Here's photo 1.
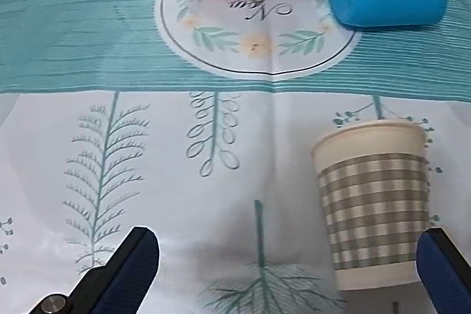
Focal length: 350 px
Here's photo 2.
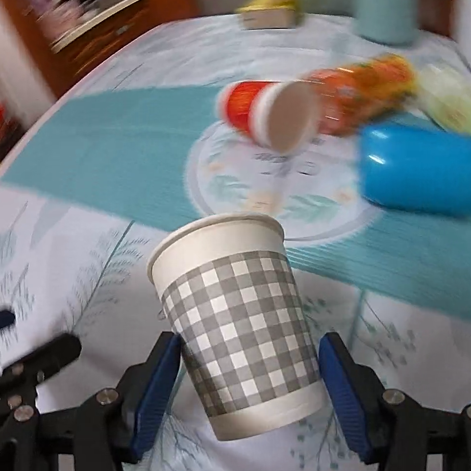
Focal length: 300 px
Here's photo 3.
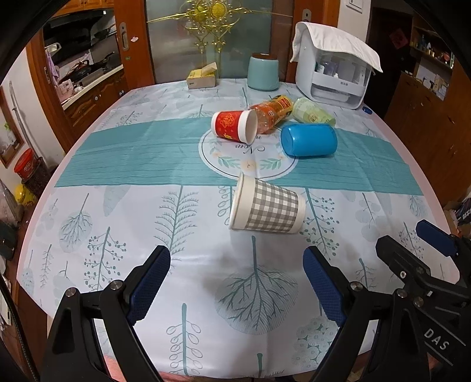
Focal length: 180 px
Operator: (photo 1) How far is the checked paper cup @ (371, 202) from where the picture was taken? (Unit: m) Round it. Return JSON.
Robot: {"value_m": 0.17}
